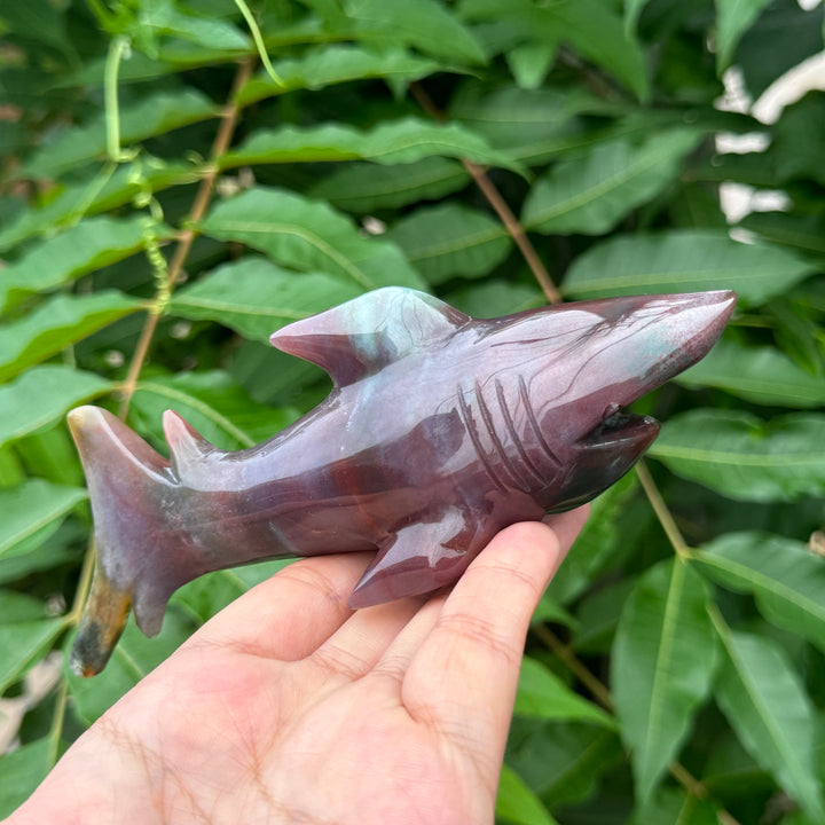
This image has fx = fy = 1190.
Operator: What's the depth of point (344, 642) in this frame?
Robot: 33 cm
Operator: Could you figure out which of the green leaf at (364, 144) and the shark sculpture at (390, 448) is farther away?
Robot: the green leaf
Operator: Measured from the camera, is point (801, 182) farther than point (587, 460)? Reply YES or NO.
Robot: YES
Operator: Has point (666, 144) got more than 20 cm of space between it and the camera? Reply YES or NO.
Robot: YES
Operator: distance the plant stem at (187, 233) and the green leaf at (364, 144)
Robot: 7 cm
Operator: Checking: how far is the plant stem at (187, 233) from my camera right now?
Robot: 39 cm
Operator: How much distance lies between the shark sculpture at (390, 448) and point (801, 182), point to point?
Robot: 22 cm
